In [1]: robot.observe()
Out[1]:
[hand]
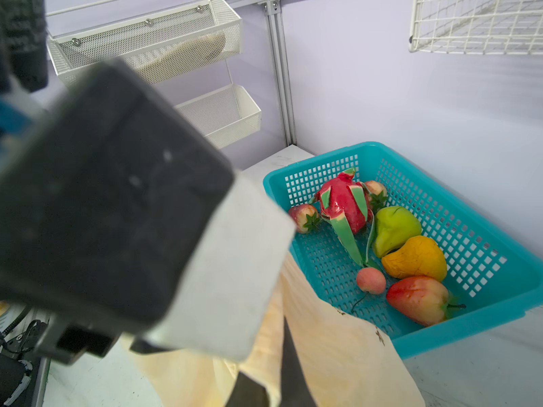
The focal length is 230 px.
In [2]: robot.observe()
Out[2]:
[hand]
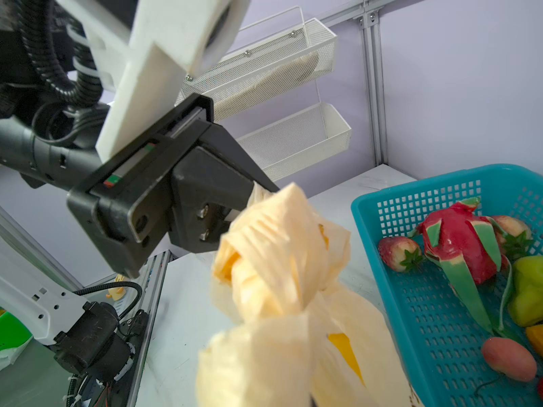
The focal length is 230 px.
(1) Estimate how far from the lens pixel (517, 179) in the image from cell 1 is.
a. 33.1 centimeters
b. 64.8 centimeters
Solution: a.
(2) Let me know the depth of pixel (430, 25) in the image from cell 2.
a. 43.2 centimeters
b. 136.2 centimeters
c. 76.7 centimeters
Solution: a.
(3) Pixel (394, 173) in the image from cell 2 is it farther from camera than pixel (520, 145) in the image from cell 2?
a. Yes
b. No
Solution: a.
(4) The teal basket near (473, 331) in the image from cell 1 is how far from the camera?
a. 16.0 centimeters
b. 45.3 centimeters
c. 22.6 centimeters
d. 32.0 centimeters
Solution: c.
